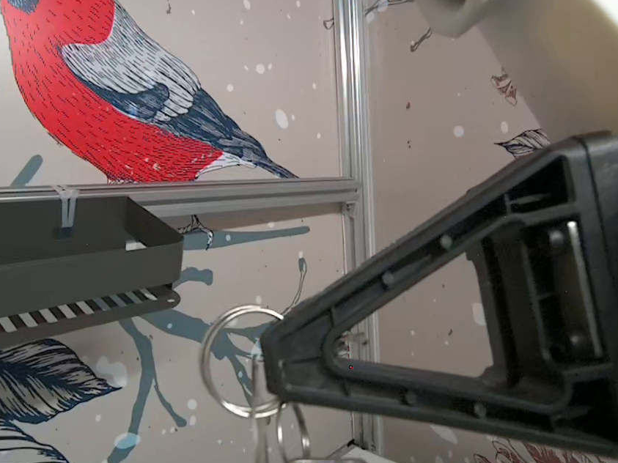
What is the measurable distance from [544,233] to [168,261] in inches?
15.22

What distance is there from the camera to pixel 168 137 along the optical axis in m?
0.634

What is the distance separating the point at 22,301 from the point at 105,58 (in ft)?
1.020

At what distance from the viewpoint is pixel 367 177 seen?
82.8 centimetres

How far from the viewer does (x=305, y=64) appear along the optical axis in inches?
30.89

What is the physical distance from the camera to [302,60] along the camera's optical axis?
2.564 feet

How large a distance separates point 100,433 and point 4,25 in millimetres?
410

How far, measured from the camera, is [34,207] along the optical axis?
0.477 m

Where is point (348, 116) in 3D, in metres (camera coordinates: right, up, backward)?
(0.071, 0.177, -0.825)

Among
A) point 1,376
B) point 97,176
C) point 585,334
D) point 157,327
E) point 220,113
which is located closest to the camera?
point 585,334

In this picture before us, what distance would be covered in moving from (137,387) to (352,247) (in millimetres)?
398

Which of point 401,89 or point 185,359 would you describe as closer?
point 185,359

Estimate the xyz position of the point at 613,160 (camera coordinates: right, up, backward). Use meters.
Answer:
(0.066, 0.014, -0.101)

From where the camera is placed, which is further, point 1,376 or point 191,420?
point 191,420

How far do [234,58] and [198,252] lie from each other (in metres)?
0.254

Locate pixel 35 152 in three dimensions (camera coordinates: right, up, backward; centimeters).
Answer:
(-27.3, 7.3, -53.5)

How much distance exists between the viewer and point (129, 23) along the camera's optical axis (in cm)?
60.2

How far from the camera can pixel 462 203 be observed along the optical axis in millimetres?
109

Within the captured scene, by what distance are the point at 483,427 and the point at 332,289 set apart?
4.4cm

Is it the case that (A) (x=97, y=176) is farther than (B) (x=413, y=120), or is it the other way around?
(B) (x=413, y=120)

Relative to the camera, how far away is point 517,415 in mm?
105

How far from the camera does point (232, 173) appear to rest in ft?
2.291

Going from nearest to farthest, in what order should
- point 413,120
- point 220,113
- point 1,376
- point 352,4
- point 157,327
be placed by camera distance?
point 1,376, point 157,327, point 220,113, point 413,120, point 352,4
